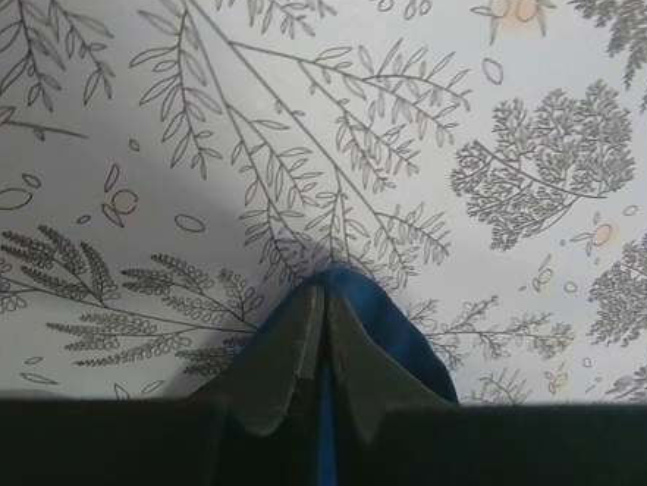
From where the picture was taken, the surface at column 440, row 422 is about 3.3 centimeters away.
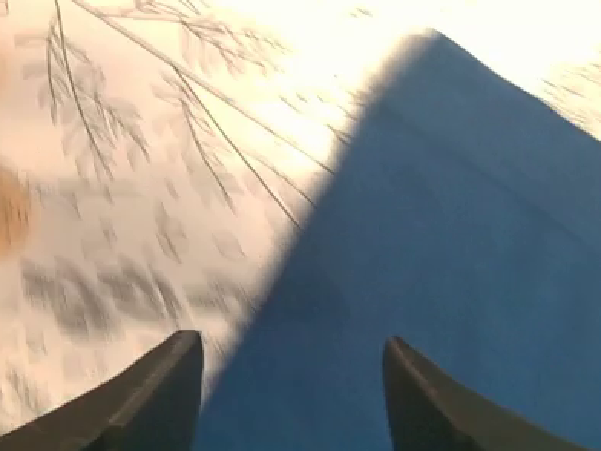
From where the picture was taken, the surface at column 495, row 232 is about 18.9 centimeters away.
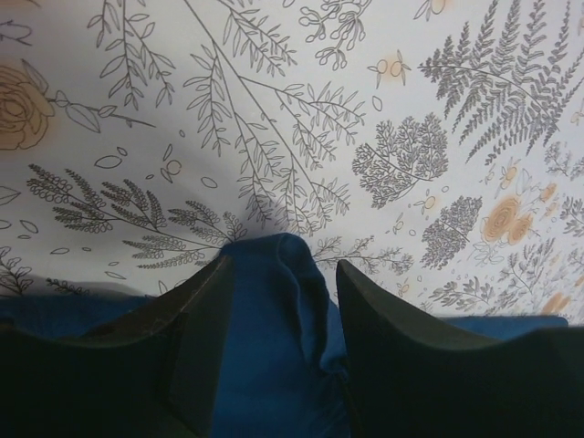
From where the picture was taken, the surface at column 581, row 224 is about 37.2 centimeters away.
